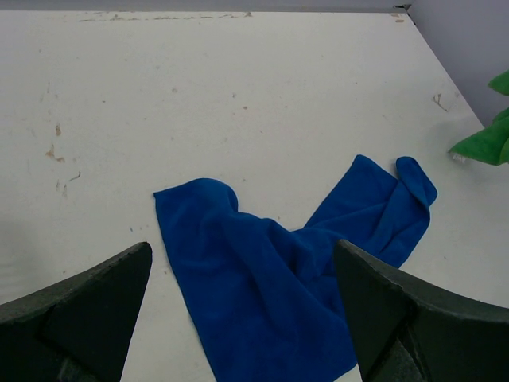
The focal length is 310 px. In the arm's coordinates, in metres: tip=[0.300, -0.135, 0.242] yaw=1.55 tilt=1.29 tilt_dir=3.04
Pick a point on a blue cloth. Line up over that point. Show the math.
Blue cloth: pixel (257, 282)
Going straight down, the gripper lands at: (190, 297)
Offset right in the image ≈ 0.069 m
Offset up in the image ≈ 0.015 m
Image right, in the arm's axes = (cos(yaw), sin(yaw)) = (cos(1.55), sin(1.55)) = (0.021, 1.000)
Image up, in the arm's axes = (-sin(yaw), cos(yaw)) = (-1.000, 0.021)
Move = offset right × image right + offset up × image up = 0.069 × (0.021, 1.000) + 0.015 × (-1.000, 0.021) = (-0.014, 0.069) m
Goal = tip + move = (0.300, -0.135) + (-0.014, 0.069) = (0.286, -0.066) m
Length of the move = √((-0.014)² + 0.069²) = 0.070 m
Lined up to begin with (within 0.02 m)? 0.070 ≥ 0.02, so no
